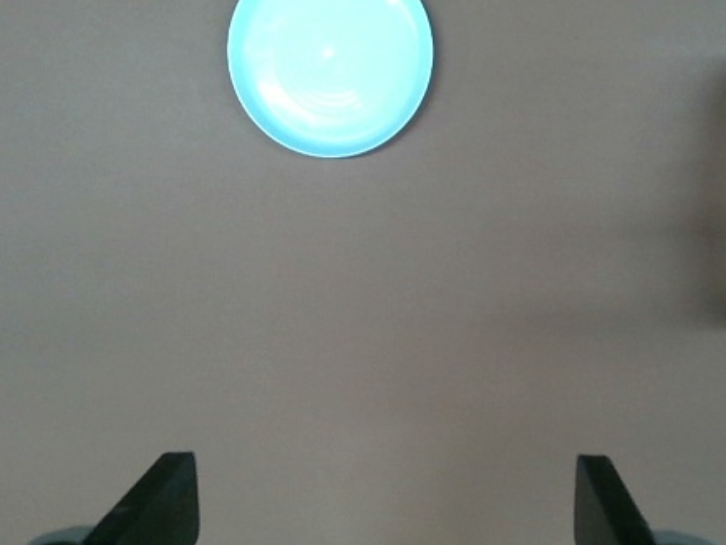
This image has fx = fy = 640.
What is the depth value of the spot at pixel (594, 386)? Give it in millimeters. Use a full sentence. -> The spot at pixel (594, 386) is at a depth of 617 mm.
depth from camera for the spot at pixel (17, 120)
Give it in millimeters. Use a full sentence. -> From the viewpoint of this photo, the spot at pixel (17, 120) is 640 mm away.
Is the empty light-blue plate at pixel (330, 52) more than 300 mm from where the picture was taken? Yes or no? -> yes
